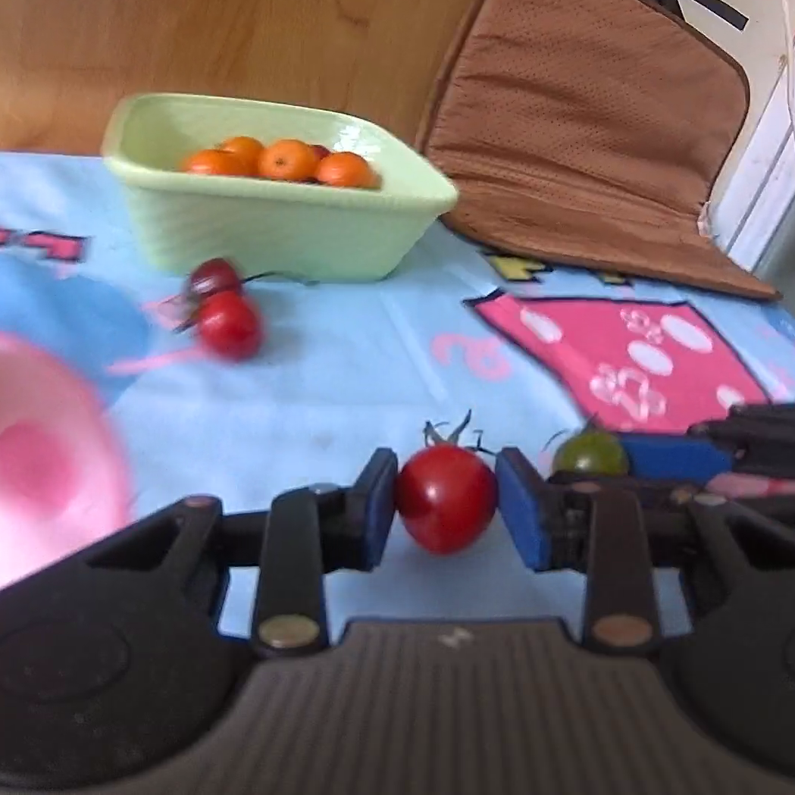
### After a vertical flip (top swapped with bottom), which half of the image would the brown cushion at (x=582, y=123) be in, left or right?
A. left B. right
B.

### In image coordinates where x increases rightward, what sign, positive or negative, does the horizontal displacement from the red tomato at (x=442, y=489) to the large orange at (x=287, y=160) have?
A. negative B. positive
A.

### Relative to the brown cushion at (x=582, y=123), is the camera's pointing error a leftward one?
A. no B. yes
B.

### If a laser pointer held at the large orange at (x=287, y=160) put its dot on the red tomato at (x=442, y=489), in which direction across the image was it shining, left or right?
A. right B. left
A.

